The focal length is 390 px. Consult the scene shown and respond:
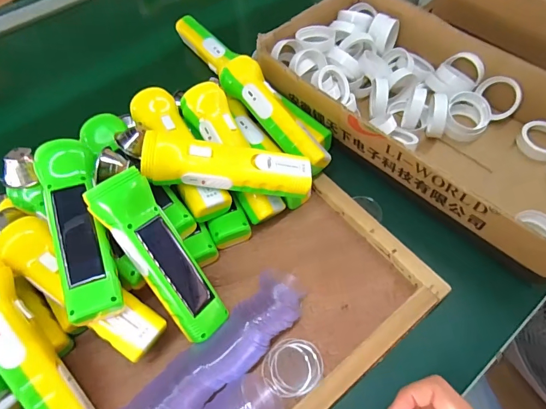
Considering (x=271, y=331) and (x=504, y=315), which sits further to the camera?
(x=504, y=315)

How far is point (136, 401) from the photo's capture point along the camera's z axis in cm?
31.2

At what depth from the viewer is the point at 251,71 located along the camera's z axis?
460 mm

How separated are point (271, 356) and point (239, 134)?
0.236 metres

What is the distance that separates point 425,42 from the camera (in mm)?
551

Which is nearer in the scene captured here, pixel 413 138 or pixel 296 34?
pixel 413 138

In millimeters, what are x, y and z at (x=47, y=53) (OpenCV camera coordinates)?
(-422, -284, 722)

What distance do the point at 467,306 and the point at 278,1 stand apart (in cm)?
85.1

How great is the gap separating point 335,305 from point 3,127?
2.138 feet

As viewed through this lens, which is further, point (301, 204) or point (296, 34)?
point (296, 34)

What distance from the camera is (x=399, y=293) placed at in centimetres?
39.2

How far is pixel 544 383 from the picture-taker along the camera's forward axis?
26.29 inches

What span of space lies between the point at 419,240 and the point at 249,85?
26.9cm

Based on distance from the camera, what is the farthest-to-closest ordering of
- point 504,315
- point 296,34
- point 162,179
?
point 296,34
point 504,315
point 162,179

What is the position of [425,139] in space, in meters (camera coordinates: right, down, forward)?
(0.198, -0.085, 0.501)

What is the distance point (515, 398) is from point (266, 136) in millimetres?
690

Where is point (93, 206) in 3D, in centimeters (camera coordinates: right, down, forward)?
(-14.6, 0.2, 31.3)

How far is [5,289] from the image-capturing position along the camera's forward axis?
31.7 centimetres

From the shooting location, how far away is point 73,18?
2.414ft

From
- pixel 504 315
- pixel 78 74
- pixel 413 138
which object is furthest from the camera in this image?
pixel 78 74

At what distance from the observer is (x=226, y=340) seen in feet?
1.119

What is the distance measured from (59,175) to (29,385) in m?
0.173

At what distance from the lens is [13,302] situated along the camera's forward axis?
316 millimetres
